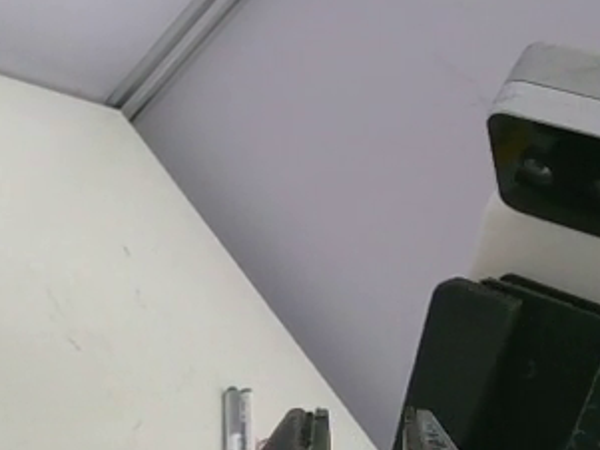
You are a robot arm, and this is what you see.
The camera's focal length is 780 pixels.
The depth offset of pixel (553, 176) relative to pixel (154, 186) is -611 mm.
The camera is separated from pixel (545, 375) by 184 mm.
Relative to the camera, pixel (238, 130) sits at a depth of 855 mm.
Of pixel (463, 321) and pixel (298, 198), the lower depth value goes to pixel (463, 321).
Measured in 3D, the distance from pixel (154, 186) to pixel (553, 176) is 644 mm.
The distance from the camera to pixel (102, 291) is 587 mm.
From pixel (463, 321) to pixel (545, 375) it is 24 mm.
